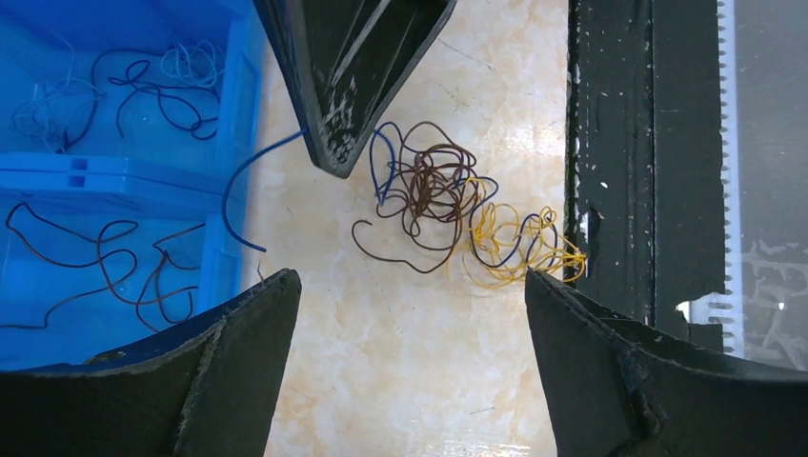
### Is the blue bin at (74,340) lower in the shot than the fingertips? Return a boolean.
True.

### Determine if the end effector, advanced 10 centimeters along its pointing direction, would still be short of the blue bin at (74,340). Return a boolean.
false

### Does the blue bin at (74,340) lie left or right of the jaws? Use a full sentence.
For alignment with the blue bin at (74,340), the direction of travel is left.

